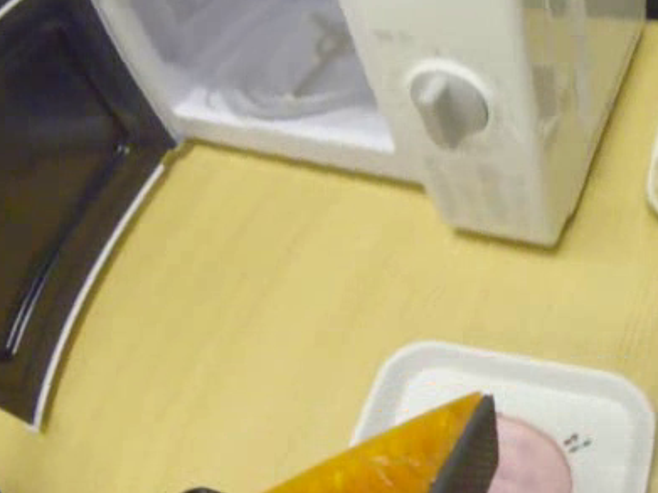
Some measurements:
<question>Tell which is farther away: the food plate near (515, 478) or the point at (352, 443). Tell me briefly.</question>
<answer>The point at (352, 443) is the farther one.</answer>
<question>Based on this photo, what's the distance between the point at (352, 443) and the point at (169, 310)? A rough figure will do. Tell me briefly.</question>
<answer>Just about 8 inches.</answer>
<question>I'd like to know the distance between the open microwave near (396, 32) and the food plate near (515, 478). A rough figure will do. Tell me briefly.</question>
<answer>Around 9 inches.</answer>
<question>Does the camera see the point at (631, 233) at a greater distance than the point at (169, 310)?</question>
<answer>No.</answer>
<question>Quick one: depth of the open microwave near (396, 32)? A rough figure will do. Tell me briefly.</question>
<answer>About 8 inches from the camera.</answer>
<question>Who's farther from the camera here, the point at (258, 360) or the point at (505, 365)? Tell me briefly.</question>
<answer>The point at (258, 360) is further away.</answer>
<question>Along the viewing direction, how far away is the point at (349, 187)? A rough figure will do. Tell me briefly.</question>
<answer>16 inches from the camera.</answer>
